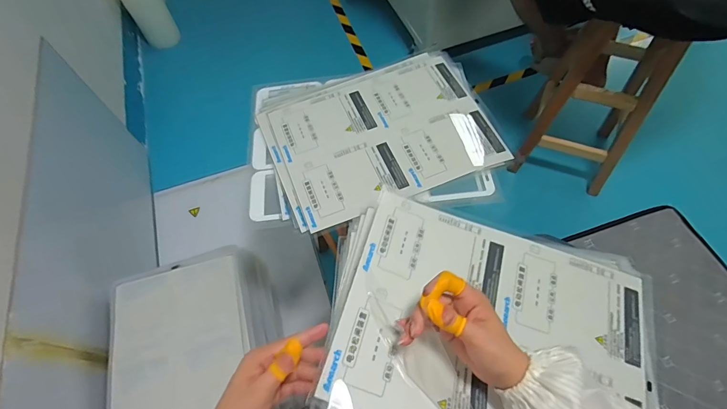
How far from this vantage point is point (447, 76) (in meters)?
0.75

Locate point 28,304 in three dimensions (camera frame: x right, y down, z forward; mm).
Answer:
(-660, 197, 747)

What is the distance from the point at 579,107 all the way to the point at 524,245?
114.7cm

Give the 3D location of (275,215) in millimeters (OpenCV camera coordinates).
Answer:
(-147, 19, 628)

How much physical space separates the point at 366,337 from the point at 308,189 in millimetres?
305

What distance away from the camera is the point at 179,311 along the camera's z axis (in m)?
0.87

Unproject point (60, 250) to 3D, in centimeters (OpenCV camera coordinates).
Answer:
(-68.7, 10.6, 86.1)

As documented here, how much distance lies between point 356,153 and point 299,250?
57.8 centimetres

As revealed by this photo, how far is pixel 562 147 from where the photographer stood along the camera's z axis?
1.24m

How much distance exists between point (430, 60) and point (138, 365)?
90.0 centimetres

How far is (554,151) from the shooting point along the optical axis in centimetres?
128.9

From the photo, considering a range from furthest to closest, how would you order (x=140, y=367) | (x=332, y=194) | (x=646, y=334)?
(x=140, y=367) → (x=332, y=194) → (x=646, y=334)

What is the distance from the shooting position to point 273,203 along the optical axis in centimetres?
64.0

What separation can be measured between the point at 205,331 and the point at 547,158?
119.3 cm

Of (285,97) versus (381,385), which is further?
(285,97)

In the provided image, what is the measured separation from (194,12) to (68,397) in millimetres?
1793

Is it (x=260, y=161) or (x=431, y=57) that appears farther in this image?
(x=431, y=57)

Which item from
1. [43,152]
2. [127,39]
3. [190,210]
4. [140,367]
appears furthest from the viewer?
[127,39]

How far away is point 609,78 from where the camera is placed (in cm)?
118.8

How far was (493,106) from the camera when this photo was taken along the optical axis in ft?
5.36

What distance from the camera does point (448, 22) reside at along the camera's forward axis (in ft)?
4.59

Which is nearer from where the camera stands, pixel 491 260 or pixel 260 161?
pixel 491 260

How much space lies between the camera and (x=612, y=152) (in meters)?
1.15
